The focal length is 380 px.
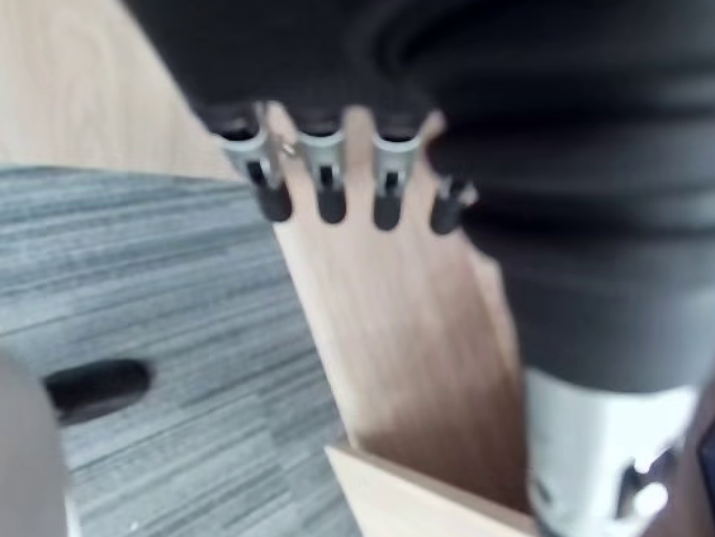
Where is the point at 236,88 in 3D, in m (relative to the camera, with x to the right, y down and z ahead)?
(-0.021, -0.031, 0.070)

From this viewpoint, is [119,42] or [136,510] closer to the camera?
[119,42]

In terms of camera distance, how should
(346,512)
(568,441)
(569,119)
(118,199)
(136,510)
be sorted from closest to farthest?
(569,119) < (568,441) < (136,510) < (118,199) < (346,512)

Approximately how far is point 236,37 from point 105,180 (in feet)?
1.925

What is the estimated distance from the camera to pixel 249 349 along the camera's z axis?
1.930ft

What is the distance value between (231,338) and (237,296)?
64mm

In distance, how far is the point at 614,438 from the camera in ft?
0.190

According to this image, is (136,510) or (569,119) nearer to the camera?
(569,119)

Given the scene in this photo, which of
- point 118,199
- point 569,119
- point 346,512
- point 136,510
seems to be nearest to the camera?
point 569,119

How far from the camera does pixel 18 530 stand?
0.571 feet

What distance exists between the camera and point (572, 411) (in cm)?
6.0

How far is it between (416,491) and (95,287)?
0.477 m

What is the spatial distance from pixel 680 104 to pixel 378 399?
0.607 meters

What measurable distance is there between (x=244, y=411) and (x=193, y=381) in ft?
0.278

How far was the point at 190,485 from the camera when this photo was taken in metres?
0.517

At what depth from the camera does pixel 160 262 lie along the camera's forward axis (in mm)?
557

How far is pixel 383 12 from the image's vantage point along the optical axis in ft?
0.154

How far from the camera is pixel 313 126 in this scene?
0.377 feet

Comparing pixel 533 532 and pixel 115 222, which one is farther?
pixel 115 222

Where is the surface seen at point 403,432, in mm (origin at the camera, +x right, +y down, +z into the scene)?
(76, 267, 607)

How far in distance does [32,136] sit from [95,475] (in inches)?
15.18

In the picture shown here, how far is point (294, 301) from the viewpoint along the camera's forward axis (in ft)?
2.085

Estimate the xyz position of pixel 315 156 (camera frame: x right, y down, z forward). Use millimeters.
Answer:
(-14, -38, 136)
